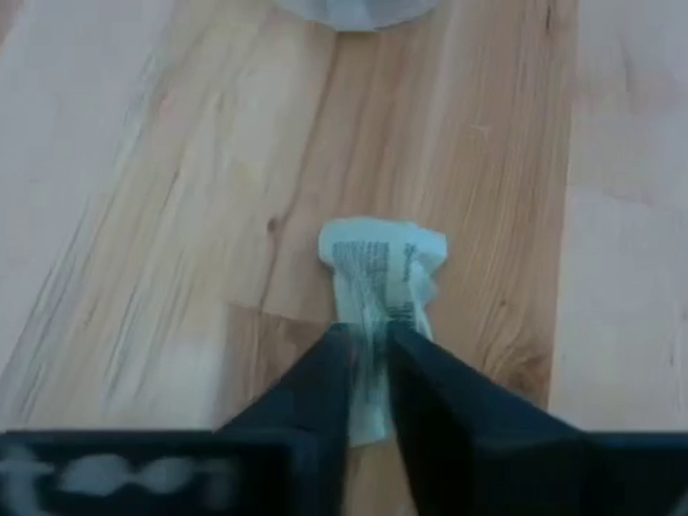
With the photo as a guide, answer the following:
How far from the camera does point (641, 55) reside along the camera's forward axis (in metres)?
0.16

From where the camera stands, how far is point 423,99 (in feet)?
0.48

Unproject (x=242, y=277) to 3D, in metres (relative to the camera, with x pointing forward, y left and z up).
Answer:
(0.121, 0.027, -0.005)

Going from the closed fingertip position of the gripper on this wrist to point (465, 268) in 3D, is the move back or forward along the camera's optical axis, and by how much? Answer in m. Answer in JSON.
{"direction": "forward", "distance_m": 0.019}

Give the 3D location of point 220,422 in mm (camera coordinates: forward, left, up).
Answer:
(109, 30, -39)

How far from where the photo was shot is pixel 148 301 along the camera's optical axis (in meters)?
0.12

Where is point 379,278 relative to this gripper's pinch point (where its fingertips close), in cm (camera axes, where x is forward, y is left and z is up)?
(0.5, -0.2, 1.5)

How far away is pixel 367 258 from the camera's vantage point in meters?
0.12

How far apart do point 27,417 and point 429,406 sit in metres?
0.09

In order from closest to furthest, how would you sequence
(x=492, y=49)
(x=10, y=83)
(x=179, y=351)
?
1. (x=179, y=351)
2. (x=10, y=83)
3. (x=492, y=49)

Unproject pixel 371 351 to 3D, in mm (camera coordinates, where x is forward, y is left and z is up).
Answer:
(109, -6, -22)

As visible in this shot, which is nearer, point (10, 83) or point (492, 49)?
point (10, 83)

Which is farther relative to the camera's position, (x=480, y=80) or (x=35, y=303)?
(x=480, y=80)

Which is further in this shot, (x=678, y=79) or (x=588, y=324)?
(x=678, y=79)

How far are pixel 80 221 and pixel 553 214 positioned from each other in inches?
5.22

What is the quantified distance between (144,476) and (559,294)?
4.71 inches

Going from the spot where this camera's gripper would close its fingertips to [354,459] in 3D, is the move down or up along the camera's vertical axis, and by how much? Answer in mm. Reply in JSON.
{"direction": "down", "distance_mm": 27}

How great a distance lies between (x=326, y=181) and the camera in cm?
13.3

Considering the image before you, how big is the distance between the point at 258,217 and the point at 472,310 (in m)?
0.06

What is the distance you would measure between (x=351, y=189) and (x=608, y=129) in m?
0.09

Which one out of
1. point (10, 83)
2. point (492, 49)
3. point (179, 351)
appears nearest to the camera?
point (179, 351)

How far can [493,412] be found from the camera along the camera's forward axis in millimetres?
65

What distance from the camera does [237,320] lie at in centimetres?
11.8

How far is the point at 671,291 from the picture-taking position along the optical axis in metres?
0.13

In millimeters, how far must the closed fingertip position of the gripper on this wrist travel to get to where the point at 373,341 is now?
0

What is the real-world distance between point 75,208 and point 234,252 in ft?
0.15

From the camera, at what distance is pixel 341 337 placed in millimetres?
96
